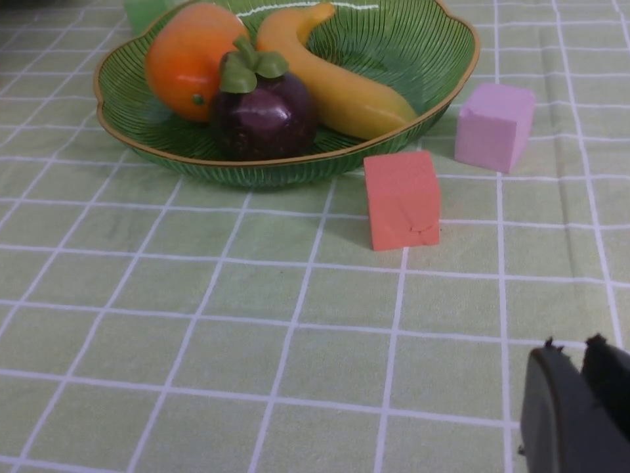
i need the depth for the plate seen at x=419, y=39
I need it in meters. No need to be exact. About 0.44 m.
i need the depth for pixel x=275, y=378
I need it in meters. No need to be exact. About 0.26 m.
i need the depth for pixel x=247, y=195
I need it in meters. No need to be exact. About 0.36 m.
